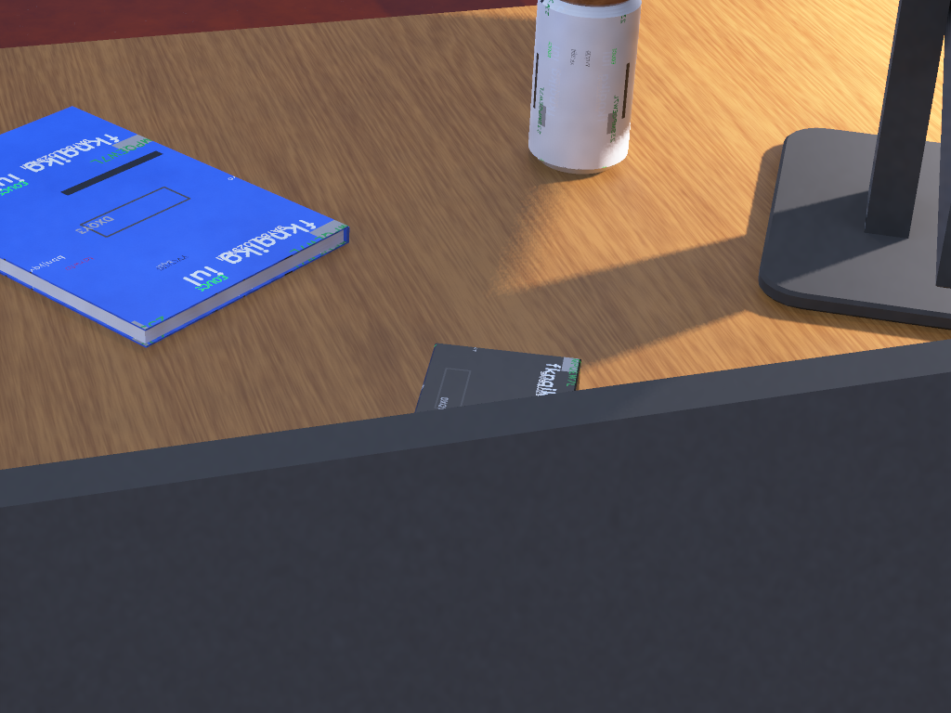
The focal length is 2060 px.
- What's the distance to the book at (141, 226) from the camera position? Round it.
- 1.14m
- What's the camera's distance to point (65, 291)? Round it.
- 1.08m
- Relative to the camera, is point (751, 602) nearer than point (749, 110)?
- Yep
- How much more distant than point (552, 133) is point (10, 40)? Round it.
- 1.93m
- So how much further back is point (152, 17) than point (901, 293), then? Round it.
- 2.15m
- How much is the distance from the book at (141, 226) to point (10, 40)? Round it.
- 2.13m
- I'd like to know the distance between point (751, 602) and point (901, 293). Round it.
- 0.41m
